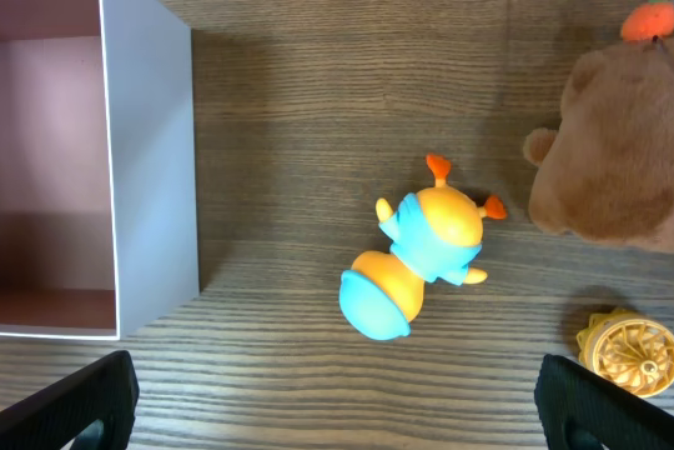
Q: Based on the wrist camera image, which vertical direction must the end effector shift to point directly at the brown plush bear at x=638, y=186? Tell me briefly.
Answer: Up in the wrist-cam view.
Work out how far the gripper fingertips are from the small yellow ridged disc at x=630, y=349. Tell me briefly.
Answer: roughly 23cm
For alignment with the blue-orange toy at x=433, y=229, is a rightward move of the end effector required? Return a boolean.
Answer: true
